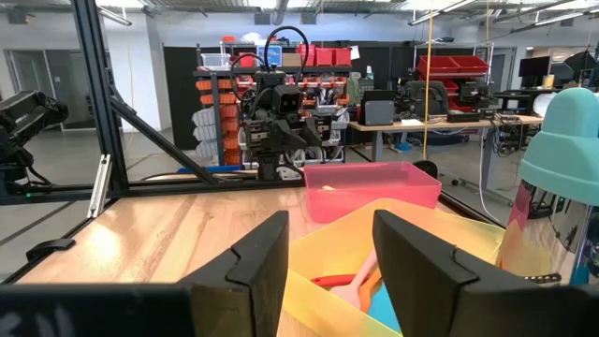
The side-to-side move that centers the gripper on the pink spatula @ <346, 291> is 44 mm right.
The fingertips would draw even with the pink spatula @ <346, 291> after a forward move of 191 mm.
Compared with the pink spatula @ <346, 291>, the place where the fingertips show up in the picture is higher.
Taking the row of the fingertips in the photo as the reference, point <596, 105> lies above it.
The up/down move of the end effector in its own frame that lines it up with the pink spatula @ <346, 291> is 206 mm down.
